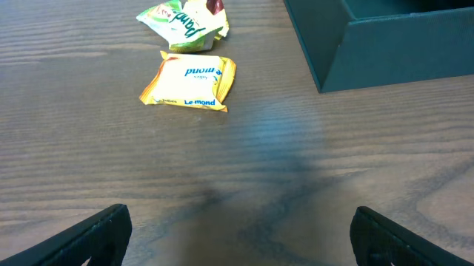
As seen in the frame, on which horizontal side of the fingertips is the yellow packet near 191,82?
left
If the robot's other arm moved the green packet near 188,32 into line with this gripper, toward which side of the image would it move it?
right
up or down in the image to move the gripper away from the yellow packet near 191,82?
down
can you tell me if the yellow packet near 191,82 is down or up from the green packet near 188,32 in the picture?
down
